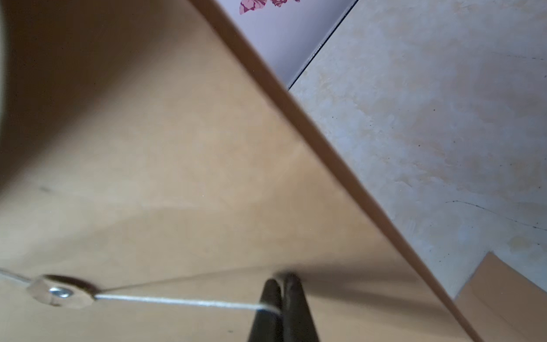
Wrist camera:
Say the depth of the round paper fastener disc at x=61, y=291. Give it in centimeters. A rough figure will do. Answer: That's 12 centimeters.
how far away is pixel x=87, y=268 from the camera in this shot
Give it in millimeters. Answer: I'd estimate 105 millimeters.
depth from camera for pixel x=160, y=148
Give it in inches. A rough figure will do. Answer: Depth: 2 inches.
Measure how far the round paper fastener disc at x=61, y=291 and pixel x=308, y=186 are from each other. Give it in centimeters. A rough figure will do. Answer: About 11 centimeters.
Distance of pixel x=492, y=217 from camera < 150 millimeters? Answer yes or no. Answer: No.
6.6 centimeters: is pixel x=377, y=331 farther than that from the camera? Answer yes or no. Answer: Yes.
